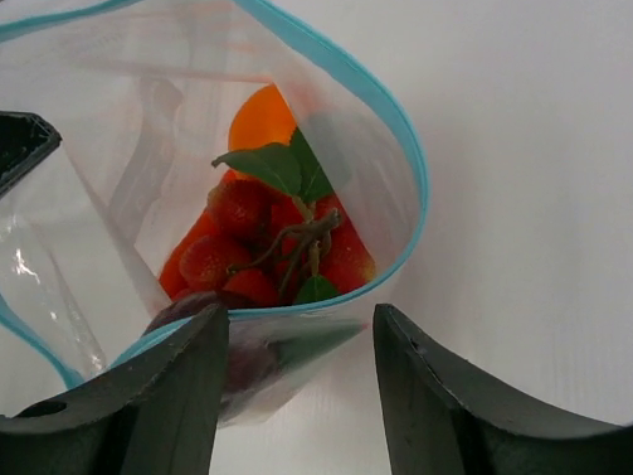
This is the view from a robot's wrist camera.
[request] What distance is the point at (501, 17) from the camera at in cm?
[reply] 36.8
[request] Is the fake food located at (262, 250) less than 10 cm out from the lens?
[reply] nope
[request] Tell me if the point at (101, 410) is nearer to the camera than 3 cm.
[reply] nope
